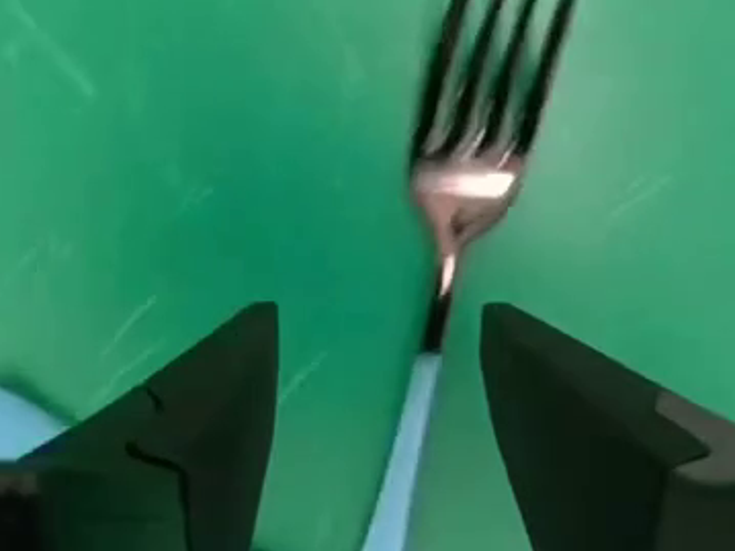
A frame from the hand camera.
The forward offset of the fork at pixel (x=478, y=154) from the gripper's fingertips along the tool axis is 2.6 centimeters.
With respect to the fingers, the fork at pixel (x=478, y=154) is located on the right.
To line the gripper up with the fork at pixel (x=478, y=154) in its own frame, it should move 1.8 centimeters to the right and 2.3 centimeters up.
